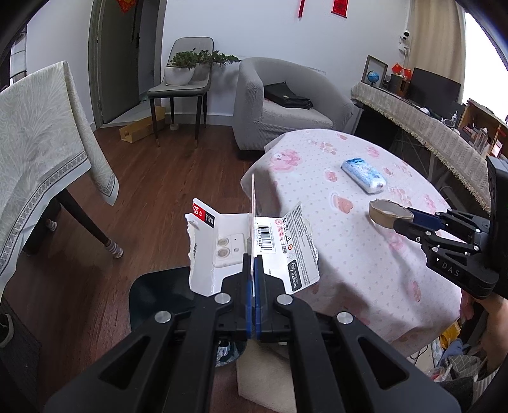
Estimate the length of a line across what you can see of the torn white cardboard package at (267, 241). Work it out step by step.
Actual size ≈ 8.8 cm
Opposite edges: (190, 247), (312, 239)
Apparent size = sqrt((312 - 190)^2 + (247 - 239)^2) = 122 px
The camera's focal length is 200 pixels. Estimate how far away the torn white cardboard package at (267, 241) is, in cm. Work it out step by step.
Distance from the camera = focal length * actual size / apparent size = 200 * 8.8 / 122 = 14.4 cm
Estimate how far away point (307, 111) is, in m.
1.14
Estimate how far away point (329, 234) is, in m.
0.19
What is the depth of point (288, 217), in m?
0.16
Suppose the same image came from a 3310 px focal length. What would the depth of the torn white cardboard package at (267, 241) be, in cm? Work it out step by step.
Distance from the camera = focal length * actual size / apparent size = 3310 * 8.8 / 122 = 238.8 cm
